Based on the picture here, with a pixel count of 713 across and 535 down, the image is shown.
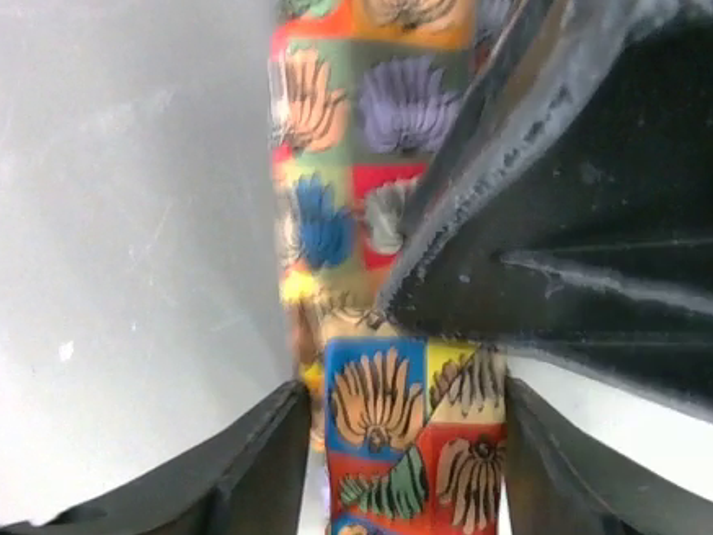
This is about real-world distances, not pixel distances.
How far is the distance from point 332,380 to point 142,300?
0.159 feet

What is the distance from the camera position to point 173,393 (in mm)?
152

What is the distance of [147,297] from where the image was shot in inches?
5.62

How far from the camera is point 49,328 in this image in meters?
0.15

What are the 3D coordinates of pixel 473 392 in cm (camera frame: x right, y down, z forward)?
(2.3, 2.4, 12.2)

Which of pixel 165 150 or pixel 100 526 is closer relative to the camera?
pixel 100 526

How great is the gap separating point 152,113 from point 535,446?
94mm

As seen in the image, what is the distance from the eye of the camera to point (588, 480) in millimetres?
83

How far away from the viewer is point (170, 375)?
0.15 m

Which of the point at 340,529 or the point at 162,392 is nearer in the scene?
the point at 340,529

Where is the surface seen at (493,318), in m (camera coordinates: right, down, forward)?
(0.020, 0.008, 0.094)

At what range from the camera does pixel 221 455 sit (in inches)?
3.83

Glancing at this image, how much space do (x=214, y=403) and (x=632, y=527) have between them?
0.360 feet

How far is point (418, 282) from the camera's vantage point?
94mm

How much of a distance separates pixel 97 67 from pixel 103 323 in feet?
0.18

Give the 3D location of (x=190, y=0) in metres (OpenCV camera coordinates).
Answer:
(-0.030, -0.048, 0.119)

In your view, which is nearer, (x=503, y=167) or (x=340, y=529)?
(x=503, y=167)

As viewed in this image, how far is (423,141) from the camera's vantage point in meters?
0.12

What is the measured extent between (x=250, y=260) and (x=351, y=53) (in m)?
0.05

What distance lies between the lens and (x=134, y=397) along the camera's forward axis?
15.3cm

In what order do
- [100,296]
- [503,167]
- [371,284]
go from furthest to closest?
[100,296], [371,284], [503,167]

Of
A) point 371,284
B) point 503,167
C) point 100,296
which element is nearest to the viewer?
point 503,167

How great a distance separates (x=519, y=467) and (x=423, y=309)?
0.04 meters
